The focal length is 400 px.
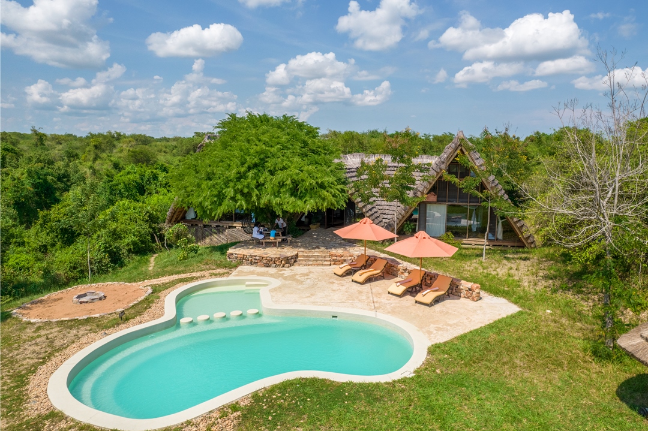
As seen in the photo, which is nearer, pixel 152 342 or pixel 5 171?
pixel 152 342

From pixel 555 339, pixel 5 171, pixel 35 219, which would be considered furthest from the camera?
pixel 5 171

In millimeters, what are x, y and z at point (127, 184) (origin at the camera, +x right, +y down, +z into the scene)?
(-17563, -2735, 35562)

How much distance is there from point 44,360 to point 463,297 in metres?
11.7

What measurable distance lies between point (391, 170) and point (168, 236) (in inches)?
509

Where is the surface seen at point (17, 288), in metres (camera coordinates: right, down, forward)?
(-13.56, 3.21, 17.61)

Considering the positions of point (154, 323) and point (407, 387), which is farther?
point (154, 323)

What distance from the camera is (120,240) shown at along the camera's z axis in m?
21.4

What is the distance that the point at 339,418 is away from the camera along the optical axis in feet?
23.2

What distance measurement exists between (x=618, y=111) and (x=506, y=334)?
577 centimetres

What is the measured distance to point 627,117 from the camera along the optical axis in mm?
8297

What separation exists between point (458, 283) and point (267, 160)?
9.55 metres

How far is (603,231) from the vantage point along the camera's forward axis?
328 inches

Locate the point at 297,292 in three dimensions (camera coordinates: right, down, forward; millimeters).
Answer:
(-900, 2648, 13719)

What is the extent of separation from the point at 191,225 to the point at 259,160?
8.59 metres

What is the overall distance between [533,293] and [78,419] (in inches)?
502

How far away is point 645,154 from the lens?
10312mm

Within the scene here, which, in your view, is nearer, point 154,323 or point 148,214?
point 154,323

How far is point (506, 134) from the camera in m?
20.3

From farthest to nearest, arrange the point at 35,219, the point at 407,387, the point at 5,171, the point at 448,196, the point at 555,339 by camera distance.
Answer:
the point at 5,171 > the point at 35,219 > the point at 448,196 > the point at 555,339 > the point at 407,387

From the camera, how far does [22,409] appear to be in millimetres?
7496

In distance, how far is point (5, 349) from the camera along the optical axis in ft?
32.3

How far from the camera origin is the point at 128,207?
24.1 m
